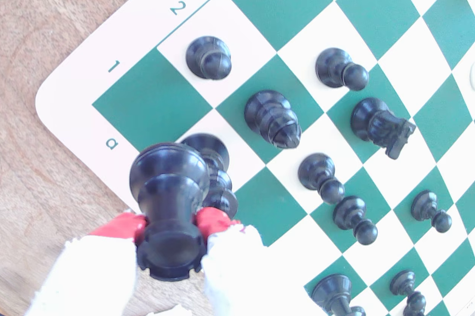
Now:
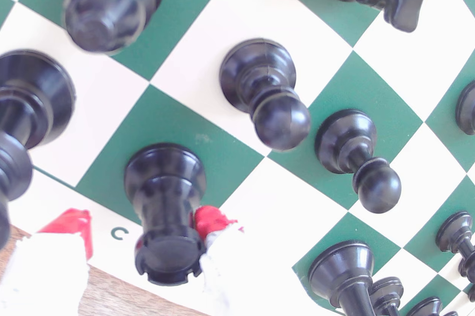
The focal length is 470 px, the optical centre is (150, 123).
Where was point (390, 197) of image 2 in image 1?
[372, 237]
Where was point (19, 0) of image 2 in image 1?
[215, 108]
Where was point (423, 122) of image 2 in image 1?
[392, 209]
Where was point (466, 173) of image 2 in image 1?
[414, 245]
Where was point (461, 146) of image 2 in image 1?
[412, 227]
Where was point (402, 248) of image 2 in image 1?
[368, 286]
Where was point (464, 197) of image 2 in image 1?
[411, 261]
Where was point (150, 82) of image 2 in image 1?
[265, 165]
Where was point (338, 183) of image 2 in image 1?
[341, 235]
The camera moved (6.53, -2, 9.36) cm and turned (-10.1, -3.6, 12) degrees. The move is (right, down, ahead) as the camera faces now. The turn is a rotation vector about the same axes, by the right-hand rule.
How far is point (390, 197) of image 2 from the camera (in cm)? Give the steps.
In image 1: (372, 237)
Lens distortion: too large to triangulate
Estimated depth ≈ 9.3 cm
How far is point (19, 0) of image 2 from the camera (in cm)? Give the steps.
In image 1: (215, 108)
Lens distortion: too large to triangulate
Estimated depth ≈ 10.1 cm
